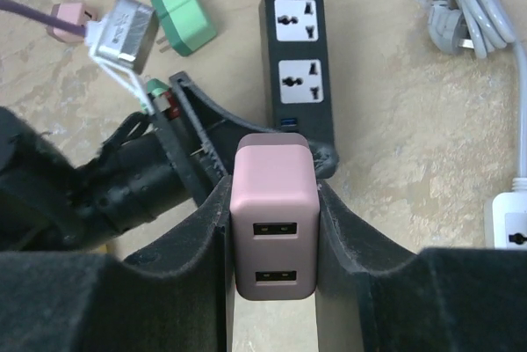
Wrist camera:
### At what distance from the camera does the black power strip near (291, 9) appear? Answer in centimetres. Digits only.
30.2

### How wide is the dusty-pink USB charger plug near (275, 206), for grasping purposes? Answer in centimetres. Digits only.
2.4

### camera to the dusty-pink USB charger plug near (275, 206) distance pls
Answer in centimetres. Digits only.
10.5

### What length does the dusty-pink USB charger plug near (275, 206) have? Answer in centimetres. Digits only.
5.5

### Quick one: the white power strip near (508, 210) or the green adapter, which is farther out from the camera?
green adapter

